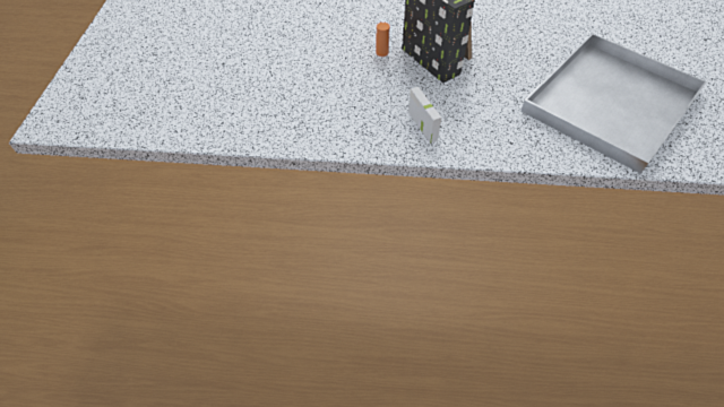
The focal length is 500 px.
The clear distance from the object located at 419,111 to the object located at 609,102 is 17.7 centimetres.
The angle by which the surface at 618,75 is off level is 0°.
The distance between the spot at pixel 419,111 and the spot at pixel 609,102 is 36.8 centimetres.
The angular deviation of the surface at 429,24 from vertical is 0°.
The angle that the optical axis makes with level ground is 53°.
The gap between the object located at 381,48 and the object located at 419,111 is 16.8 centimetres.
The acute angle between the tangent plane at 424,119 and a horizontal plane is 89°.
